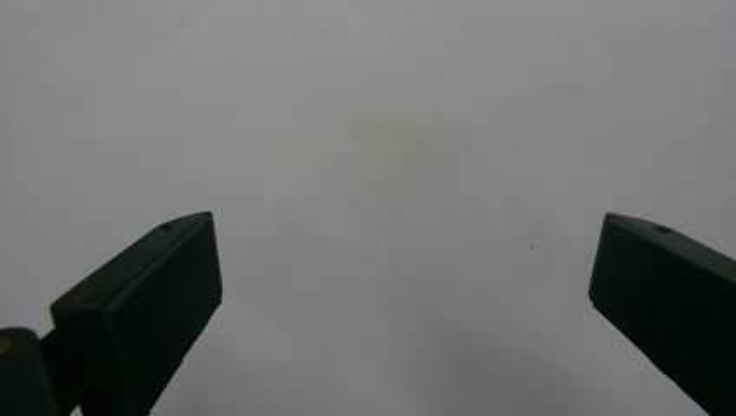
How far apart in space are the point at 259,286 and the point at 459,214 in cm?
9.5

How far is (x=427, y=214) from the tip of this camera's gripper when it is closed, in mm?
64

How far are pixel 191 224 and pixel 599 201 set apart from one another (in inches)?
6.45

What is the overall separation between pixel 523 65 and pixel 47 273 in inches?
10.47

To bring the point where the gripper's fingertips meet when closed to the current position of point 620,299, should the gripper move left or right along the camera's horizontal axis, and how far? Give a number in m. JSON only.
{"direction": "right", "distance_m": 0.049}

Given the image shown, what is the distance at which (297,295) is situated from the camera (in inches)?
6.37

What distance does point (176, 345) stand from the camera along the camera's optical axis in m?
0.073

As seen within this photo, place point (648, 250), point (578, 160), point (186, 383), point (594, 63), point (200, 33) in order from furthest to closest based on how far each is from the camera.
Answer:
point (200, 33)
point (594, 63)
point (578, 160)
point (186, 383)
point (648, 250)

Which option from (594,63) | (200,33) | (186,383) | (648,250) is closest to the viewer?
(648,250)

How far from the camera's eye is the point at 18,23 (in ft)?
0.958

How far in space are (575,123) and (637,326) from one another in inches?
5.20

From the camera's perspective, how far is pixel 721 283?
64 millimetres

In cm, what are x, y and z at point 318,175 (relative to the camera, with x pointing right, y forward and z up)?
(-2.4, 18.9, 1.6)

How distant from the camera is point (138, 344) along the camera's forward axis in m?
0.062

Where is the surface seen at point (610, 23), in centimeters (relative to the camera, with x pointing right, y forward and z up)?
(14.1, 21.7, 10.7)

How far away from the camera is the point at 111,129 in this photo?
8.76 inches

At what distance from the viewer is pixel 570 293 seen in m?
0.150

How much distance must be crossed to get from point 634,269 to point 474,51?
17.3cm

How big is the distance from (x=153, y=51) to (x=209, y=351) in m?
0.212

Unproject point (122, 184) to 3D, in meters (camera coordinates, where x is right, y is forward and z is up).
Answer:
(-0.131, 0.201, 0.012)

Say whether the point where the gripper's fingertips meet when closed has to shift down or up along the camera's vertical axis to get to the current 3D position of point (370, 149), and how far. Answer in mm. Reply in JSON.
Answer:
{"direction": "up", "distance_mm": 36}

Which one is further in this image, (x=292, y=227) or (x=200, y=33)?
(x=200, y=33)

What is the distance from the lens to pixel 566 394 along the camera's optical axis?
0.134m

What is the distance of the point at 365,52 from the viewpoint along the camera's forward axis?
23.0cm

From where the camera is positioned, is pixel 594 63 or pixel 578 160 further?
pixel 594 63

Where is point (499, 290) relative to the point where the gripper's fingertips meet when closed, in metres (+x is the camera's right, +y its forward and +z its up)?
(0.045, 0.042, -0.027)

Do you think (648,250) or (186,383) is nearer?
(648,250)
